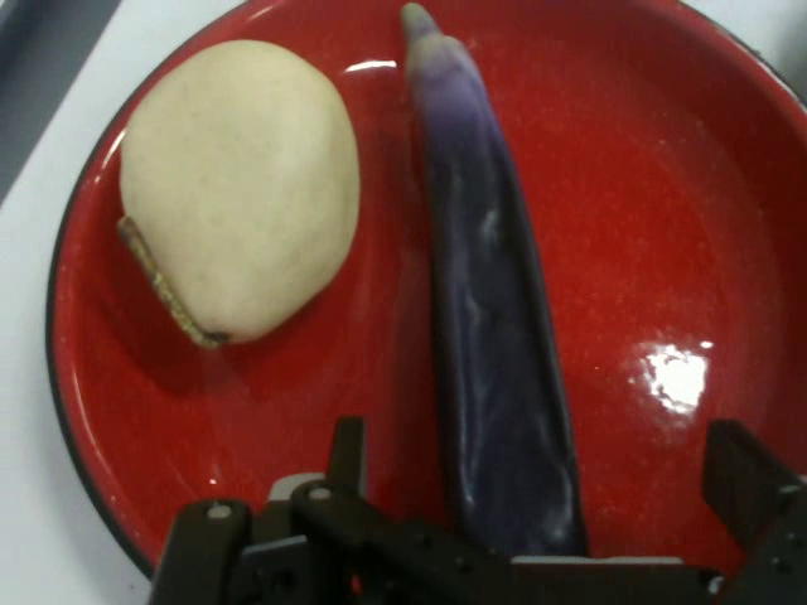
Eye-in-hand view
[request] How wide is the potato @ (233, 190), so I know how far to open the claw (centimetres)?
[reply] About 7.4 centimetres
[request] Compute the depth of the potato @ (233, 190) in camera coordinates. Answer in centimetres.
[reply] About 20.7 centimetres
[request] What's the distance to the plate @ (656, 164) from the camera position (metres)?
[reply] About 0.267 metres
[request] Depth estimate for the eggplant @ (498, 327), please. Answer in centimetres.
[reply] About 21.2 centimetres
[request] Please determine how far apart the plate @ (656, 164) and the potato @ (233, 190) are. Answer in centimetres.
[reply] About 14.8 centimetres
